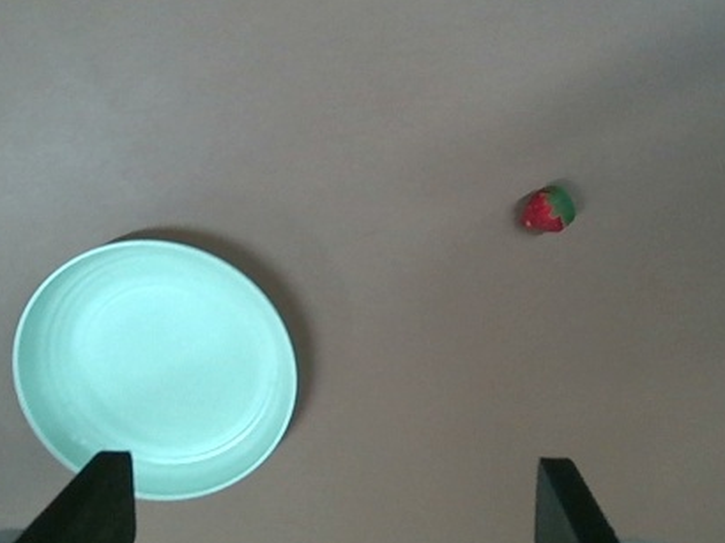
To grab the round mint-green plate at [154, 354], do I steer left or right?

Easy: left.

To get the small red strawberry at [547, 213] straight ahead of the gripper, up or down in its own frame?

Go up.

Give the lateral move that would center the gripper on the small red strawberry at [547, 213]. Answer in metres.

My estimate is 0.121 metres right.

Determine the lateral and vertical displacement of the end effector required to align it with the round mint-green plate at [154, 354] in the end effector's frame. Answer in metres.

You'd move 0.153 metres left and 0.052 metres down.

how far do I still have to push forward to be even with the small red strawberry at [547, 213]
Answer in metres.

0.296 metres along the approach axis.

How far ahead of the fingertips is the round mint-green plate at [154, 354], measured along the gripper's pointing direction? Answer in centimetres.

33.0 centimetres more.

